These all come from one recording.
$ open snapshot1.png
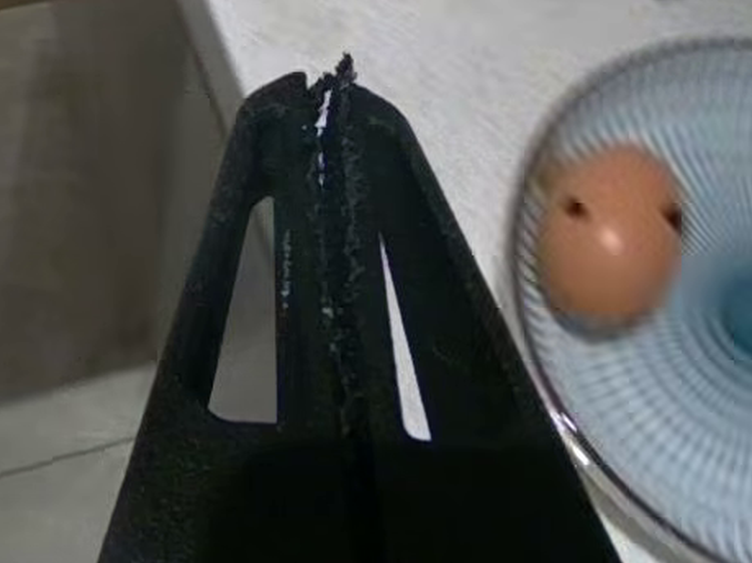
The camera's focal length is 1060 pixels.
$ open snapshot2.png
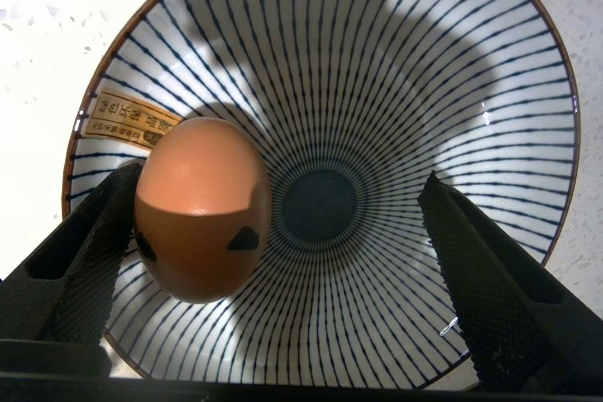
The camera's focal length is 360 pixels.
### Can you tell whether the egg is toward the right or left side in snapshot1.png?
right

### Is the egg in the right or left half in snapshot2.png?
left

